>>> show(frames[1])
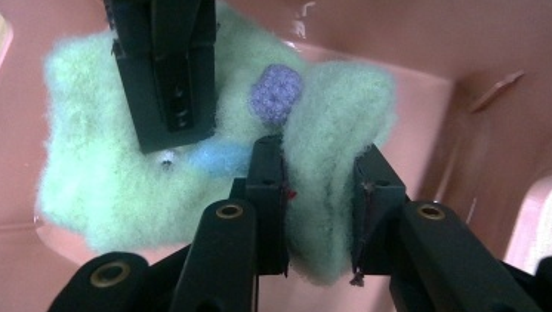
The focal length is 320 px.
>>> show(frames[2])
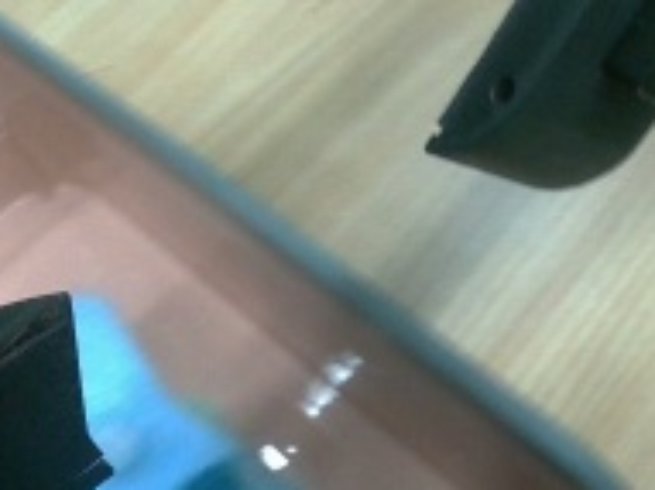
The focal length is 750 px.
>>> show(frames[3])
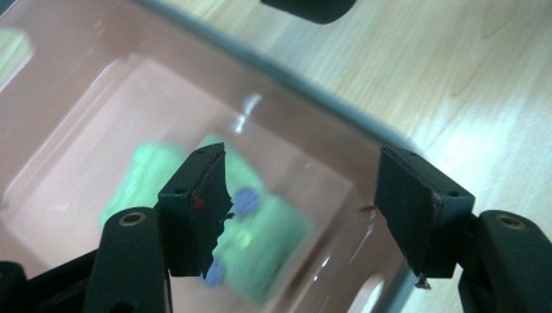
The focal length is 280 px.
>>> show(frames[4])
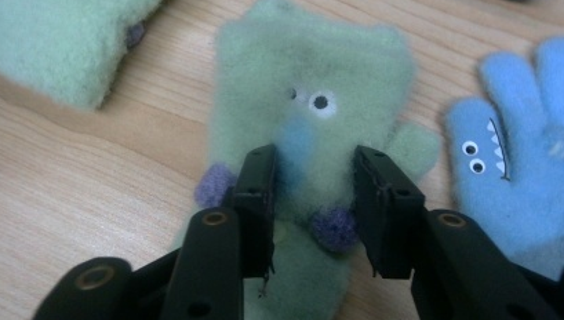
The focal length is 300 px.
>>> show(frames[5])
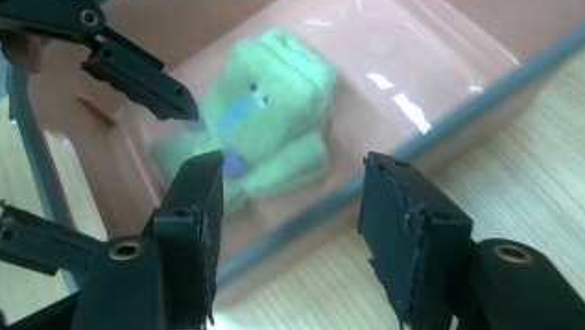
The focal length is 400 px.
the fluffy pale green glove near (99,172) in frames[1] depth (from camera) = 8.7 centimetres.
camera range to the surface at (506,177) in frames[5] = 23.0 centimetres.
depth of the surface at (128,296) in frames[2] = 26.1 centimetres.
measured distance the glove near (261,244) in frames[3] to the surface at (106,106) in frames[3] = 17.8 centimetres.
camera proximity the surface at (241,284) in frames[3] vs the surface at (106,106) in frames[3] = The surface at (241,284) in frames[3].
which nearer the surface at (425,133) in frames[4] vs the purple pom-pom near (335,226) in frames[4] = The purple pom-pom near (335,226) in frames[4].
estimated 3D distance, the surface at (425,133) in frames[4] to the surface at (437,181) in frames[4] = 1.9 centimetres.
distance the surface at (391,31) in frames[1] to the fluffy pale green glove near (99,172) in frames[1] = 13.0 centimetres.
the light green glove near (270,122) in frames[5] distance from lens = 21.4 centimetres.
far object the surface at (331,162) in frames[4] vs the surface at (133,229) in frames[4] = The surface at (133,229) in frames[4].
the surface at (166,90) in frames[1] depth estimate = 7.8 centimetres.
